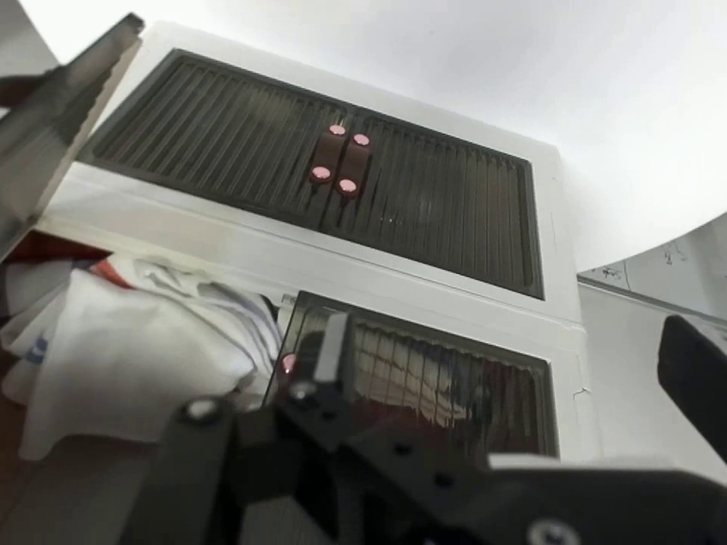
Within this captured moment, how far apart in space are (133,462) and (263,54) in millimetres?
451

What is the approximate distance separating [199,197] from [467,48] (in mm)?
357

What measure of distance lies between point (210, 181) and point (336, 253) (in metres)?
0.126

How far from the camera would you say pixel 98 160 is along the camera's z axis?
458 millimetres

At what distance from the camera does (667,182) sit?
66.5cm

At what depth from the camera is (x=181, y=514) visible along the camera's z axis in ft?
0.280

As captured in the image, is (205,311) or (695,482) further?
(205,311)

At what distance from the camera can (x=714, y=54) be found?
1.803 feet

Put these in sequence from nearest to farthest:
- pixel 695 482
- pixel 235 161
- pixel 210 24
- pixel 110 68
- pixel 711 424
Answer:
pixel 695 482 → pixel 711 424 → pixel 110 68 → pixel 235 161 → pixel 210 24

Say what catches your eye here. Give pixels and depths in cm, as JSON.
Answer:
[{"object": "tilted panel", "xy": [6, 174], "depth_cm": 24.1}]

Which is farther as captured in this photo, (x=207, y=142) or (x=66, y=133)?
(x=207, y=142)

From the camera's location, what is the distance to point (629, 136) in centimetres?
65.0

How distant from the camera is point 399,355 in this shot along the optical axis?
41.0 centimetres

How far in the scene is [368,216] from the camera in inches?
19.23

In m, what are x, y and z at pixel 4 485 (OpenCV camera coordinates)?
(-0.281, 0.168, 0.458)

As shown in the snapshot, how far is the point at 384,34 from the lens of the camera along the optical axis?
0.627 meters

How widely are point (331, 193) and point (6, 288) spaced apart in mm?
256

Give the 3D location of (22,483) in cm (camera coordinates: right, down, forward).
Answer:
(-27.0, 16.8, 46.1)
